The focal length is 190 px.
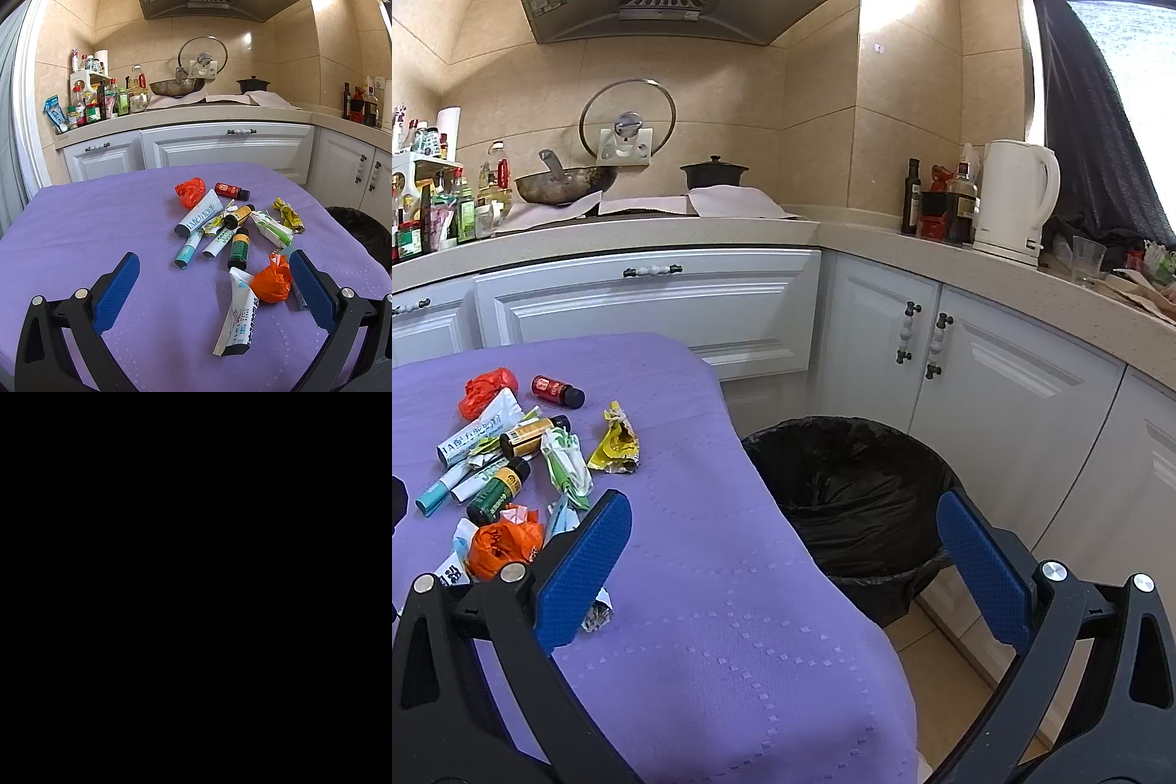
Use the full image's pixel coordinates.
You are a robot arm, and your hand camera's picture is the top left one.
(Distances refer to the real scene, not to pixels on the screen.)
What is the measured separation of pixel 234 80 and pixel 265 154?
28.94 inches

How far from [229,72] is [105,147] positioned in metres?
0.979

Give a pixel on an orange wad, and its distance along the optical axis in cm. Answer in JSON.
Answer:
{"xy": [271, 285], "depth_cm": 15.2}

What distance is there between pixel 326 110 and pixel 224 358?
116.0 cm

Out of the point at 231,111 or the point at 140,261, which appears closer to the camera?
the point at 140,261

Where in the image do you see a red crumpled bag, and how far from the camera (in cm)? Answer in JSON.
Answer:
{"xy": [190, 192], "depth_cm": 32.3}

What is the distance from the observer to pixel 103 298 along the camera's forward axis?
0.220ft

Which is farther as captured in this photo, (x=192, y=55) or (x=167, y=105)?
(x=192, y=55)

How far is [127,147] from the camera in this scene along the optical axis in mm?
714

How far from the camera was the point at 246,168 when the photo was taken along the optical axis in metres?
0.509

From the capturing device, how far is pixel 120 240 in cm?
27.8

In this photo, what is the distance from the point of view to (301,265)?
87 mm

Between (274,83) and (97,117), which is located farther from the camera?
(274,83)

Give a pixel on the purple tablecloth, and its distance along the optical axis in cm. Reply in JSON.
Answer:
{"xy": [75, 229], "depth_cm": 30.8}

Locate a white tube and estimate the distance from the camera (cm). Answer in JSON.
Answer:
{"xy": [238, 316], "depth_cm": 13.2}

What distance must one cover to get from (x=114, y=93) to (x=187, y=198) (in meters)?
0.808

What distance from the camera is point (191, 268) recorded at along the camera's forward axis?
8.77 inches

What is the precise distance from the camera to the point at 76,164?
0.705 meters

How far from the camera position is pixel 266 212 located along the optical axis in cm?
31.7

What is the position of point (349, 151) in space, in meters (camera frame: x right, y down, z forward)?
(0.622, -0.194, 0.549)

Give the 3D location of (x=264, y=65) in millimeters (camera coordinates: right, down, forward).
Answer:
(483, -986, 1057)
